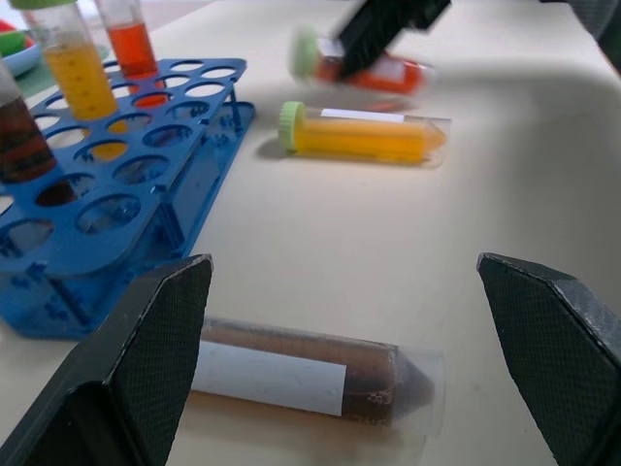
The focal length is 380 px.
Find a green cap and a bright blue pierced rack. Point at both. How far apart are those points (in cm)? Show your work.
Green cap: at (294, 111), depth ≈ 26.8 cm
Bright blue pierced rack: at (72, 256), depth ≈ 15.3 cm
Offset across the image ≈ 12.9 cm
Depth offset = 26.8 − 15.3 = 11.5 cm
Straight-line distance = √(offset across the image² + depth offset²) = √(12.9² + 11.5²) = 17.3 cm
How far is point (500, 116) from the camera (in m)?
0.303
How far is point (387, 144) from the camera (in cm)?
25.9
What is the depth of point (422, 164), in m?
0.262
